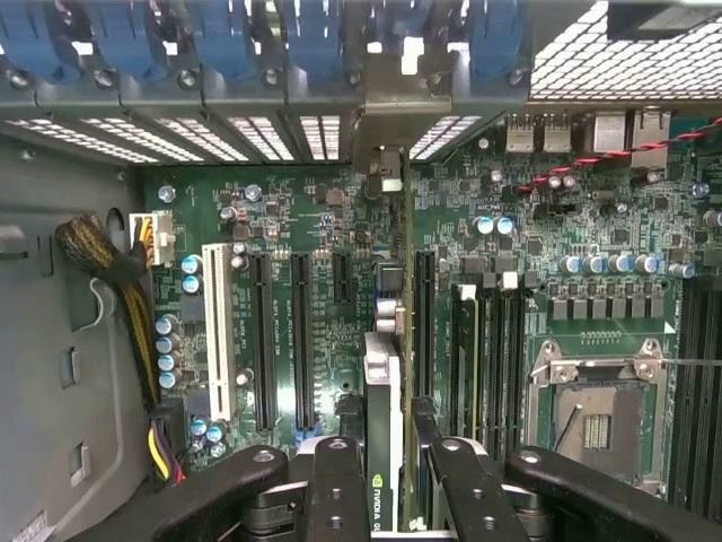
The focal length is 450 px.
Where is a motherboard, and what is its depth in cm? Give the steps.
Position in the image: (547, 282)
Edge pixels: (154, 287), (680, 316)
Size in pixels = √((680 − 154)² + (316 − 287)²) = 527 px
Physical size ≈ 27.5 cm
Distance = focal length × physical size / size in pixels = 450 × 27.5 / 527 = 23.5 cm
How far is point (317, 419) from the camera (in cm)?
23.1
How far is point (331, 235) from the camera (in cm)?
22.3
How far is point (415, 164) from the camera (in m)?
0.221
